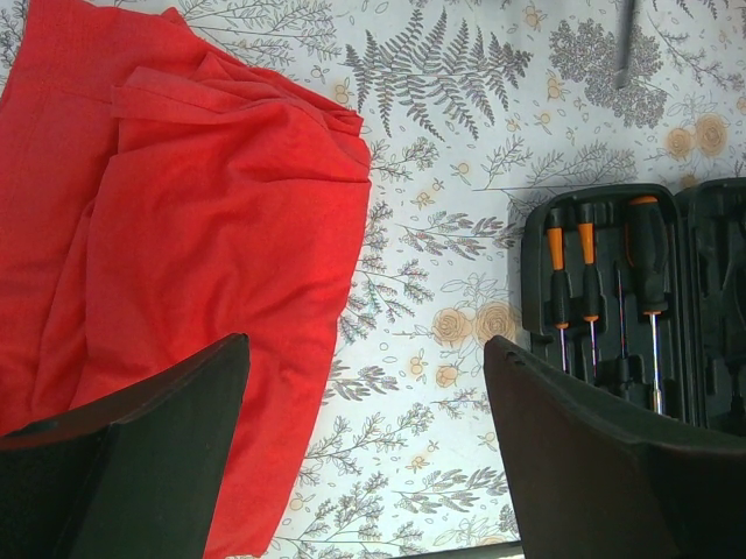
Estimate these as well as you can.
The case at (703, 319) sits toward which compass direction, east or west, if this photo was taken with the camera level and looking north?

east

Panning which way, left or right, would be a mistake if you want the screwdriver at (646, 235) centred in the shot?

left

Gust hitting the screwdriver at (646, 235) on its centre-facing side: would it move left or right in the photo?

right

